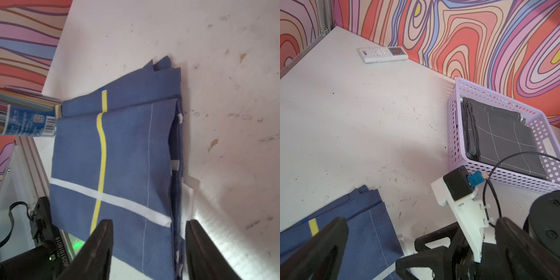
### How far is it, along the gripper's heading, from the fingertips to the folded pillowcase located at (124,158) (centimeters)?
7.6 centimeters.

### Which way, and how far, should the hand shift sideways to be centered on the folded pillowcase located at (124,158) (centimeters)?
3.1 centimeters to the left.

